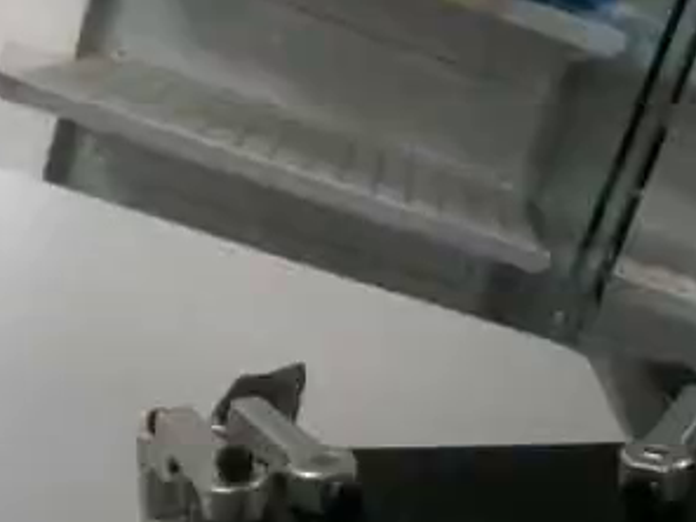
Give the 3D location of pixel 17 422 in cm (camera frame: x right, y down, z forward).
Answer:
(-15.2, 7.4, 38.8)

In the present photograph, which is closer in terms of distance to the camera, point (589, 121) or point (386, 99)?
point (589, 121)

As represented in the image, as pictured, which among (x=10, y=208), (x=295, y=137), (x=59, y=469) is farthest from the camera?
(x=295, y=137)

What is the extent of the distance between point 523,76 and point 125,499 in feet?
4.261

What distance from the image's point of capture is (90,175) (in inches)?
63.54

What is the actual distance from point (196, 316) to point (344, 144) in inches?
38.65

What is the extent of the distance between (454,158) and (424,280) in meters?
0.258

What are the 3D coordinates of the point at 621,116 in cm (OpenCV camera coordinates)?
(40.7, -21.4, 110.9)

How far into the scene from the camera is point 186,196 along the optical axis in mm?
1604

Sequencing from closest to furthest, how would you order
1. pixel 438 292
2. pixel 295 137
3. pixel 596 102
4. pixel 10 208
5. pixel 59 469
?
pixel 59 469
pixel 10 208
pixel 596 102
pixel 295 137
pixel 438 292

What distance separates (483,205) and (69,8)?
812 mm

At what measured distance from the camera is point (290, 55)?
5.009 ft

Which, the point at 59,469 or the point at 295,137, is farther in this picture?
the point at 295,137

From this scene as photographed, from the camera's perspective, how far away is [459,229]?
4.042 ft

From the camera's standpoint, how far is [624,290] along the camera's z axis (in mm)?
1169

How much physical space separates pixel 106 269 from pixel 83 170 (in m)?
1.120

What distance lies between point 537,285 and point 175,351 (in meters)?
0.935

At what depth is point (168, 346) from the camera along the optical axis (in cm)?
49.0

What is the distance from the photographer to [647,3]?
3.660 ft

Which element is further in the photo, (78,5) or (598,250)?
(78,5)

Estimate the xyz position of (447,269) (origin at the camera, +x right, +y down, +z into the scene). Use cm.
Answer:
(20.7, 1.6, 159.0)

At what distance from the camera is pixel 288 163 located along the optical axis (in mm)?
1246

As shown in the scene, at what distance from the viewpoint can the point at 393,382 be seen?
53.4 centimetres
